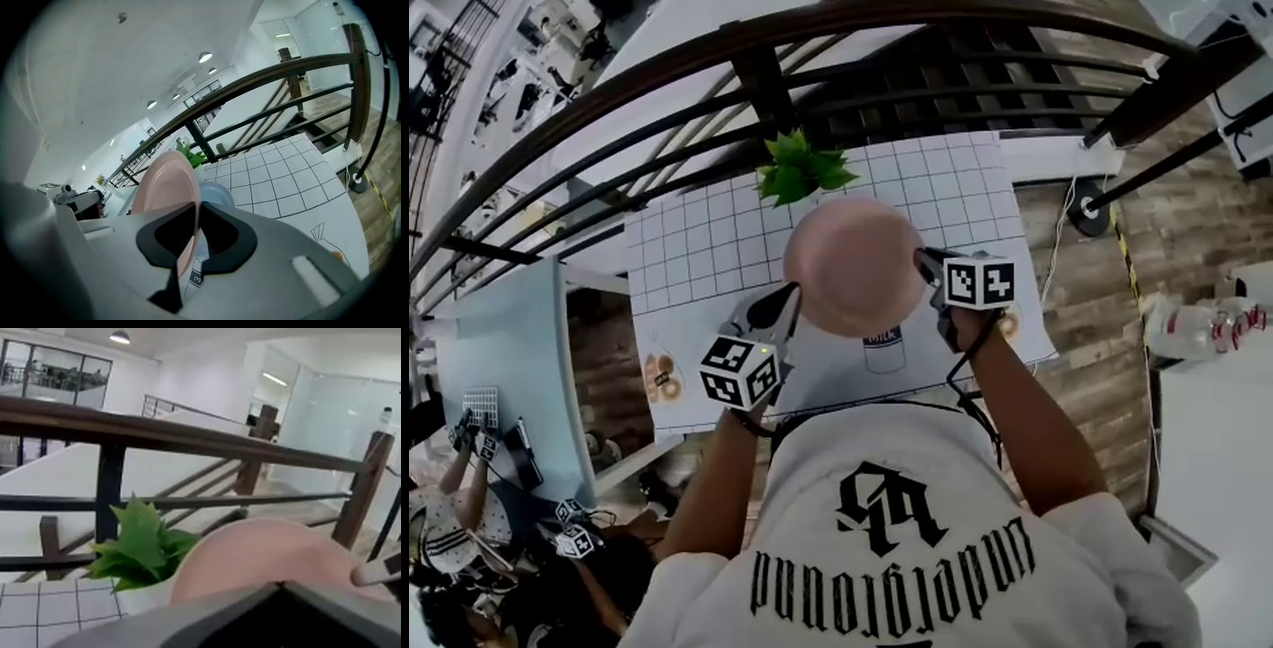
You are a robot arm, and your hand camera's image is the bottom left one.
depth from camera for the pink plate located at (256, 554)
Answer: Approx. 0.8 feet
If you measured from the camera, would pixel (377, 412) or pixel (142, 575) be closer?
Answer: Pixel (142, 575)
What depth does the camera see pixel (398, 432) at?
Answer: Approx. 7.9 feet
Does the camera see pixel (100, 435) at a greater distance than pixel (285, 510)?
Answer: No
How far into the scene is pixel (339, 441), counting from the camera?
Answer: Approx. 10.8 feet
Work out how far pixel (100, 435) is from the pink plate located at (256, 554).
Answer: Approx. 1.5 feet
How far is pixel (63, 519) from me, looking through this camera?
Answer: Approx. 6.6 feet
